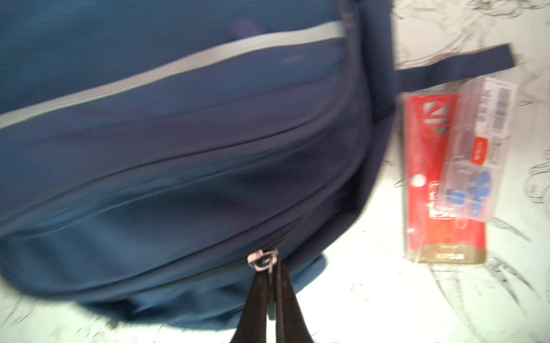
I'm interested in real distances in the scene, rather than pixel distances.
<question>Based on this photo, what's the distance between the spot at pixel 424,172 and the spot at pixel 344,260?</question>
<answer>I'd say 119 mm.</answer>
<question>what depth is the spot at pixel 424,172 at</question>
<answer>202 mm.</answer>
<question>What depth does the camera see the spot at pixel 399,49 at?</question>
<answer>It's about 211 mm away.</answer>
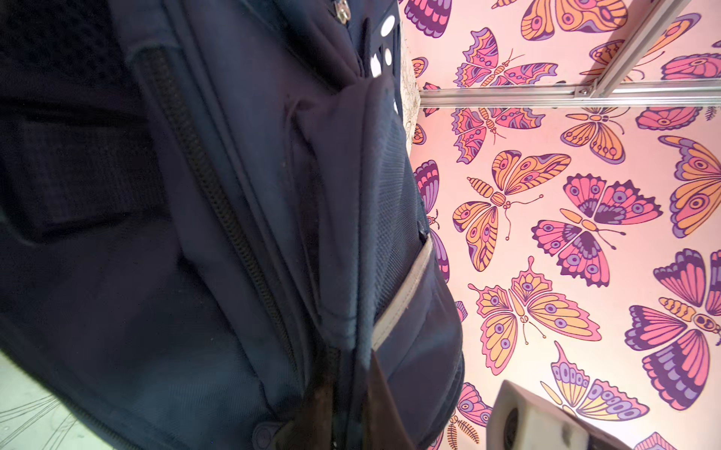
<question>Based on this photo, what's the distance between the spot at pixel 568,62 and the spot at pixel 523,274?</question>
<answer>I'd say 445 mm.</answer>
<question>what depth is the spot at pixel 487,296 at</question>
<answer>621 mm.</answer>
<question>What depth does the camera see the spot at pixel 173,38 at?</question>
<answer>It's about 61 mm away.</answer>
